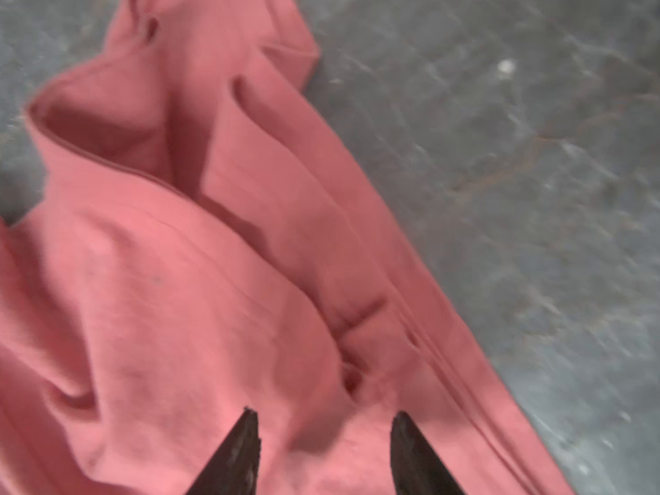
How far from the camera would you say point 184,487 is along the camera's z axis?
114 millimetres

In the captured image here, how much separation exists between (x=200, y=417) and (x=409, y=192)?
0.112 meters

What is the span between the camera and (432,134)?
0.109 metres

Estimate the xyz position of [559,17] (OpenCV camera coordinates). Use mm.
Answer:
(75, -71, 100)

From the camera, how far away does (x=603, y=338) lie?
0.330 ft

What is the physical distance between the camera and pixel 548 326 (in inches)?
4.08

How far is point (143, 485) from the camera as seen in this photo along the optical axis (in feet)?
0.374

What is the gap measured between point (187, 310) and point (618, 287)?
0.490 ft

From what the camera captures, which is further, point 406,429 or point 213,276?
point 213,276

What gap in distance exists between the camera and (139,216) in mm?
103

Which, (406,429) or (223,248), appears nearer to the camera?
(406,429)

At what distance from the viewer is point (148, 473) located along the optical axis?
11.0 cm

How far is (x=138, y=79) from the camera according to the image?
0.100 metres

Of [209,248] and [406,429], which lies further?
[209,248]

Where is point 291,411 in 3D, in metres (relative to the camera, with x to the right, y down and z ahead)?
(-0.014, 0.056, 0.107)

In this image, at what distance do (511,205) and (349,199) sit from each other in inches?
2.22

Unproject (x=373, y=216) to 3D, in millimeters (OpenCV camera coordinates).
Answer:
(15, -10, 109)

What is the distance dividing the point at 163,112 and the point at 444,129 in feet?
0.341

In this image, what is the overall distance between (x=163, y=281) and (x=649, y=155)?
0.552ft

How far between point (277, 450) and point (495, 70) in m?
0.148

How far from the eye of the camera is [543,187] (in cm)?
10.3
